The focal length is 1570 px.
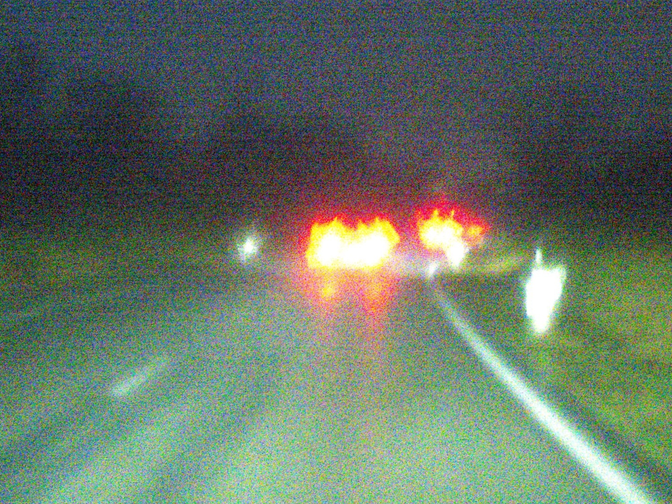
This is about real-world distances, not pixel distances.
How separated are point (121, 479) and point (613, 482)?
10.0 feet

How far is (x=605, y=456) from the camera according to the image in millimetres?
10850

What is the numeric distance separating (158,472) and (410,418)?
11.2 feet

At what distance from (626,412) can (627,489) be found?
11.1 feet

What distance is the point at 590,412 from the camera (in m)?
13.2

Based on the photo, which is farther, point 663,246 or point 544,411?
point 663,246

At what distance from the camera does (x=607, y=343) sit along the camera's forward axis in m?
21.8

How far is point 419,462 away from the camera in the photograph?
10135mm

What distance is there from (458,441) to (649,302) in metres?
18.3

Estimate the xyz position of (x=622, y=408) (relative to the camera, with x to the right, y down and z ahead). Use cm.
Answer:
(248, 134, 1356)

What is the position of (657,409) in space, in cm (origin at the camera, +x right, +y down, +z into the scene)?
(272, 132, 1326)

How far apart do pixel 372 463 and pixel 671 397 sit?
5195 millimetres

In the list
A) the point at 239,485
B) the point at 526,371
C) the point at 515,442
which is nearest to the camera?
the point at 239,485

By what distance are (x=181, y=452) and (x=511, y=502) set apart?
104 inches

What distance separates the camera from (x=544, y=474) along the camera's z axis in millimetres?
10085

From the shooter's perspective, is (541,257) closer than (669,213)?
Yes

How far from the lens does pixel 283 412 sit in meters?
12.6

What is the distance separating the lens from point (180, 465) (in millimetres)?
9936

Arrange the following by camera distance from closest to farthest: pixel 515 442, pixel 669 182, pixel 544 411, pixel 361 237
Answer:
pixel 515 442
pixel 544 411
pixel 669 182
pixel 361 237

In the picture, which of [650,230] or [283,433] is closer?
[283,433]

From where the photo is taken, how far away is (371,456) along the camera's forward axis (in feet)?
34.4

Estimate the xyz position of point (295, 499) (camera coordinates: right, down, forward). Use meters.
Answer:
(-0.23, 1.38, 8.84)

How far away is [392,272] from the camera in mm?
45052
